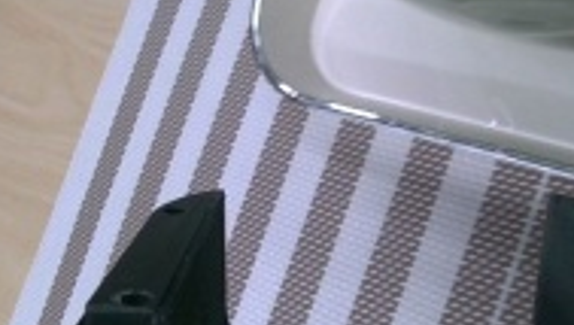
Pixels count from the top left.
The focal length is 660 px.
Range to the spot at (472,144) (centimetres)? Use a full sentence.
The distance from the camera to the spot at (472,144) comes out to 15.1 cm.
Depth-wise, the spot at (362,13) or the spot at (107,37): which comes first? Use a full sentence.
Of the spot at (362,13) and the spot at (107,37), nearest the camera position is the spot at (362,13).
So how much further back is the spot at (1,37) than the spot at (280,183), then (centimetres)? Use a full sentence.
How much farther the spot at (1,37) is than the spot at (280,183) from the camera: 10.3 cm.
